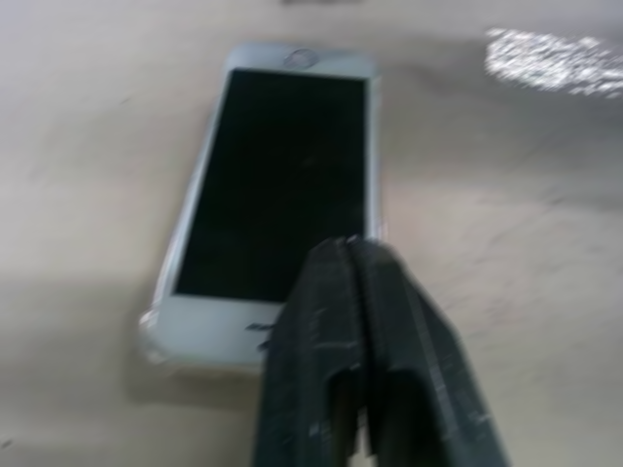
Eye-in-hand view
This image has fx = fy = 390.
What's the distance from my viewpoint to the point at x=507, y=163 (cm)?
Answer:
Around 13.8 cm
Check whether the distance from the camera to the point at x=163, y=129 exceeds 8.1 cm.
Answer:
Yep
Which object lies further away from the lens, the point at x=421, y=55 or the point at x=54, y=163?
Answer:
The point at x=421, y=55
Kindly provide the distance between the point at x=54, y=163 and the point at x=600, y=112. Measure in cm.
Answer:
Around 20.9 cm
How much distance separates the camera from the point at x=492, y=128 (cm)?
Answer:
Around 14.8 cm
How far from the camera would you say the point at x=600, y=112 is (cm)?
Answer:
Around 15.3 cm
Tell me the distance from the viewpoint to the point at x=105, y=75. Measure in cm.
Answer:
Around 15.8 cm
